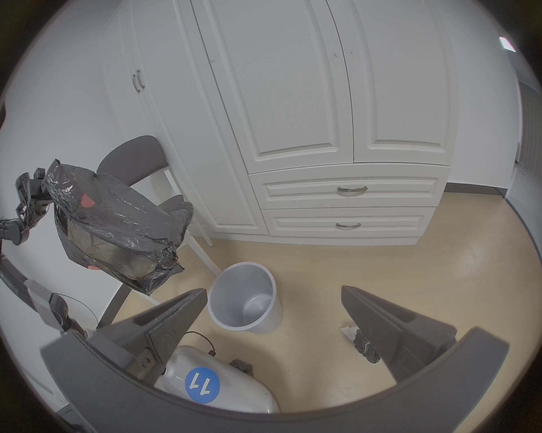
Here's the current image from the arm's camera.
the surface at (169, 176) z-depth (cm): 65.1
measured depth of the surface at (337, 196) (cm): 53.3
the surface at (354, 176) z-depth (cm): 45.7
